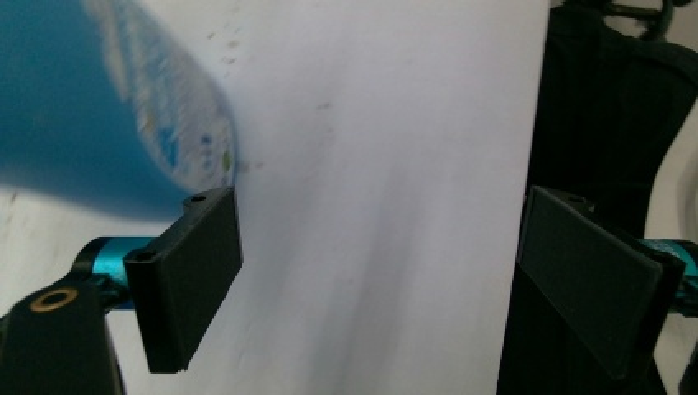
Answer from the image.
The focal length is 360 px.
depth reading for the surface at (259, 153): 21.0 centimetres
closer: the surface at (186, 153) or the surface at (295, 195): the surface at (186, 153)
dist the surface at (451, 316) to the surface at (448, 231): 4.8 centimetres
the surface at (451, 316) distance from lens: 19.9 centimetres
